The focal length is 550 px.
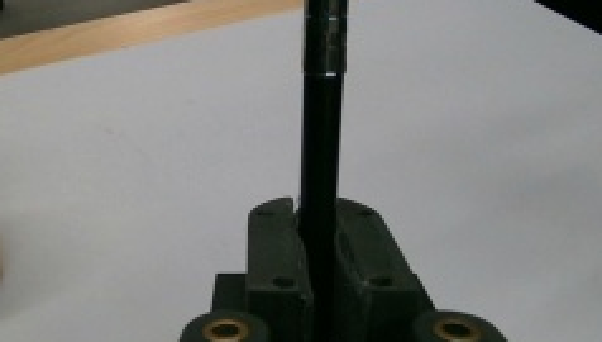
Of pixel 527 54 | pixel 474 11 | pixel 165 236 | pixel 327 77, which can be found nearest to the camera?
pixel 327 77

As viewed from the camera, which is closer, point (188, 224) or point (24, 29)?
point (188, 224)

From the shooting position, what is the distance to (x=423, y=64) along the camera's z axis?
459mm

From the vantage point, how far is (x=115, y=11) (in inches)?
70.18

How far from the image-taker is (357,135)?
0.374 meters

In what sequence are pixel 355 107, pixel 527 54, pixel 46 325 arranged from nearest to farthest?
1. pixel 46 325
2. pixel 355 107
3. pixel 527 54

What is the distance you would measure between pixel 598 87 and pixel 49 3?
1.757 m

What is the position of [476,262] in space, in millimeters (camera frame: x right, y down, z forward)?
(93, 49, 298)

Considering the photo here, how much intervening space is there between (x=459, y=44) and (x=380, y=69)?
0.301ft

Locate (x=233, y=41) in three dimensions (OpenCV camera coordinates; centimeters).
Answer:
(-5.6, -10.5, 45.5)

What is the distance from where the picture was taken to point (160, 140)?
0.346m

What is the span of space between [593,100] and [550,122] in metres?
0.059

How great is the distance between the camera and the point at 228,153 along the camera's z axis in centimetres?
34.4

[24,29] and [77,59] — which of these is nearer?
[77,59]

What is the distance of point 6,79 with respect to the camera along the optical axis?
14.90 inches

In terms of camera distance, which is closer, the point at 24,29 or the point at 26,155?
the point at 26,155

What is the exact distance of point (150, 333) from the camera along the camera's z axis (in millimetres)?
239

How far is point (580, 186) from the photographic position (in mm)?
359

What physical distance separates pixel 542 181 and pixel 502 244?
0.072 m

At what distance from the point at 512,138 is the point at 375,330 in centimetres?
34.6

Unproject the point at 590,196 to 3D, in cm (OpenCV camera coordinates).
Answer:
(17.8, 1.6, 35.3)

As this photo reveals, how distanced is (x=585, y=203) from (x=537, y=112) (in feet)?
0.323

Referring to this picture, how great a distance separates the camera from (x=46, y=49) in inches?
17.83
